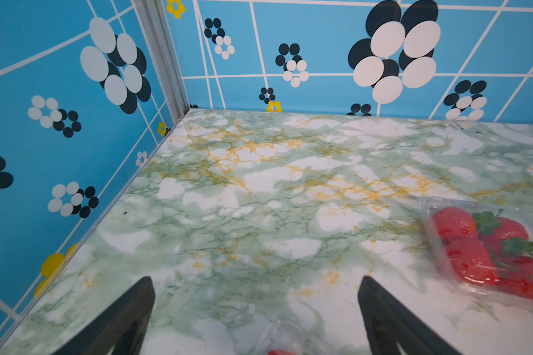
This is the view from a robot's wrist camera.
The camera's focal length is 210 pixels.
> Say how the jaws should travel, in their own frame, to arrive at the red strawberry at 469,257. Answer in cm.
right 21 / down 7 / forward 8
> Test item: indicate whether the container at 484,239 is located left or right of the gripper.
right
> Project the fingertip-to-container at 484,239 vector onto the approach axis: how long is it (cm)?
9
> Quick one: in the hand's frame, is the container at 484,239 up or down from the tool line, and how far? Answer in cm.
down 7
